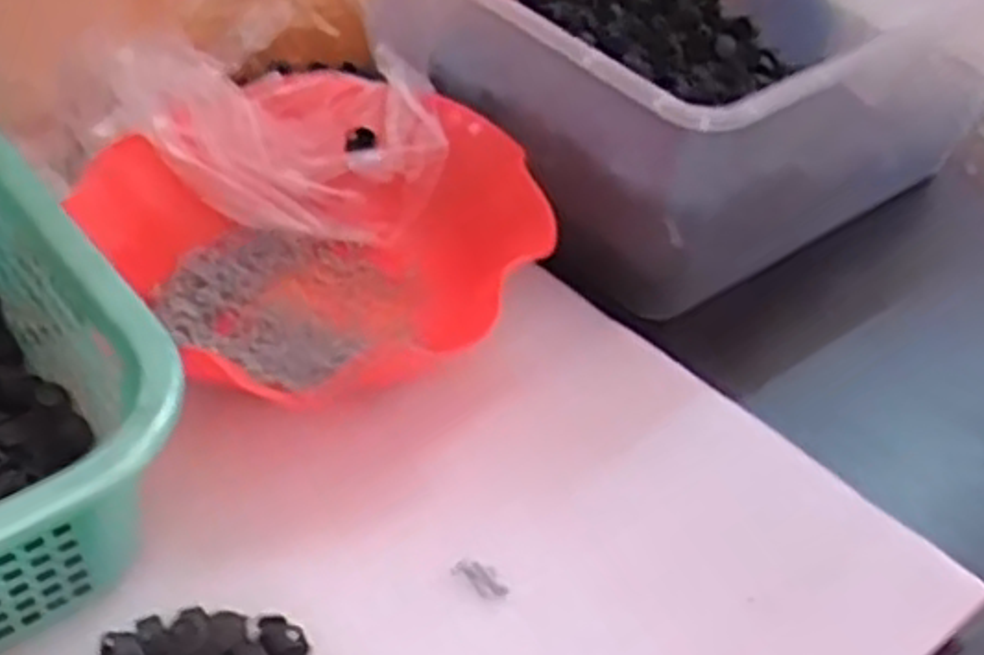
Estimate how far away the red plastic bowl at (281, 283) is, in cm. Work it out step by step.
Endpoints: (146, 302), (521, 147)
Actual size ≈ 20.1 cm
Size in pixels = √((521 − 146)² + (302 − 147)²) = 406 px
Focal length ≈ 1100 px
Depth = focal length × actual size ÷ size in pixels = 1100 × 20.1 ÷ 406 = 54.5 cm
